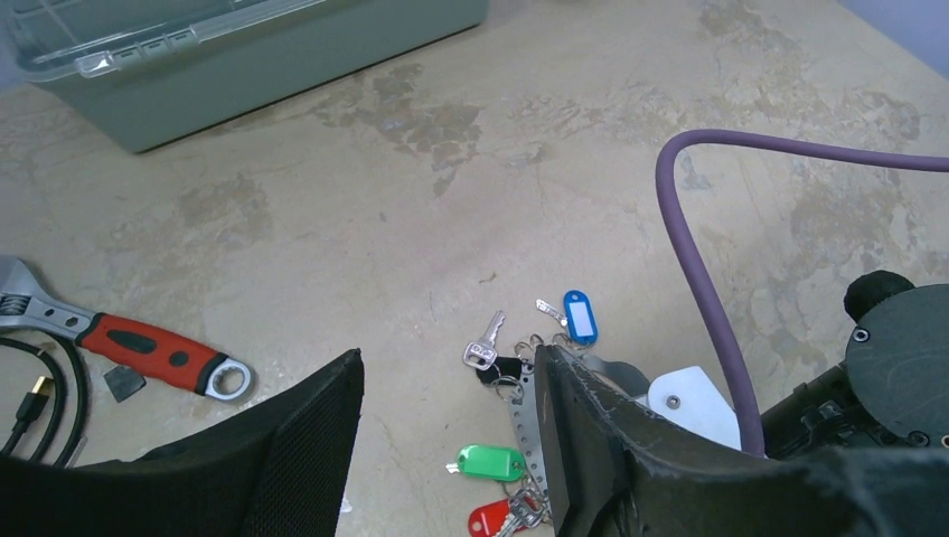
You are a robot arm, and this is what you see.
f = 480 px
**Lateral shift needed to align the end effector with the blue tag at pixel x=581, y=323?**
3.5 inches right

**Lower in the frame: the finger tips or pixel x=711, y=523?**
pixel x=711, y=523

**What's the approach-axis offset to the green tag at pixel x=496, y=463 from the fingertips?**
roughly 1.8 inches

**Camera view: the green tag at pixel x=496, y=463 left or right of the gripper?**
right

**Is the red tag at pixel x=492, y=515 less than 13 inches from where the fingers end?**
yes

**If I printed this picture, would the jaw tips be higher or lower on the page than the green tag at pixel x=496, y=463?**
higher

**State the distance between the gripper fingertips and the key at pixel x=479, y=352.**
roughly 9.4 inches

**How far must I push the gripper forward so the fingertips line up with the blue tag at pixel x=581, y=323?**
roughly 5.8 inches

